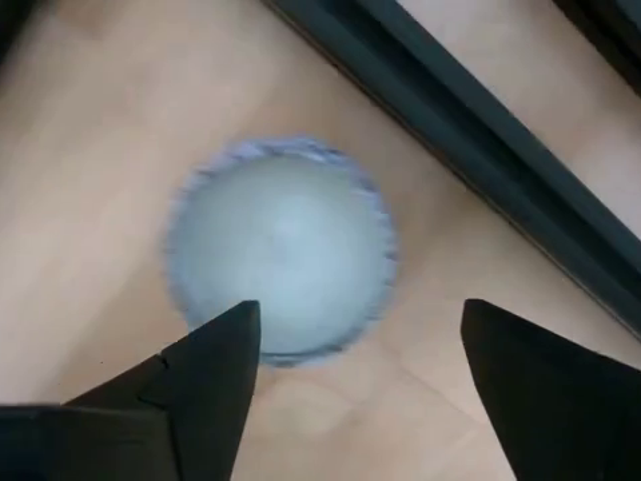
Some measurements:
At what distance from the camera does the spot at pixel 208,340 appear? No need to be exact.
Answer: 3 in.
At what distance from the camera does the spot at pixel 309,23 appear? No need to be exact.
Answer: 5 in.
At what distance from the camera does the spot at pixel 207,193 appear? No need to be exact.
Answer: 6 in.
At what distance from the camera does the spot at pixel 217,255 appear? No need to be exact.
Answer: 6 in.
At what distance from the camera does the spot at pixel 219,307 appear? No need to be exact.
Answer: 6 in.
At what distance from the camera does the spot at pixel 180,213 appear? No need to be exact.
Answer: 6 in.
